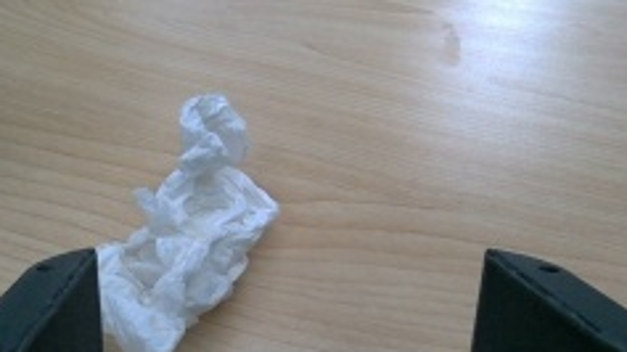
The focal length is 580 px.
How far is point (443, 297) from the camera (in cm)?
19.2
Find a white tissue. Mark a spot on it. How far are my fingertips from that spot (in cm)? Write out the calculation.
Where the fingertips would meet: pixel (282, 287), depth ≈ 11.2 cm
White tissue: pixel (170, 273), depth ≈ 17.5 cm
Ahead = object depth - fingertip depth = 17.5 - 11.2 = 6.3 cm
Right of the fingertips ≈ -2.9 cm
Down from the fingertips ≈ 0.0 cm
Distance = sqrt(ahead^2 + right^2 + down^2) = sqrt(6.3^2 + (-2.9)^2 + 0.0^2) = 6.9 cm
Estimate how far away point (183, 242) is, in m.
0.186
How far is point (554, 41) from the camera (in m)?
0.286
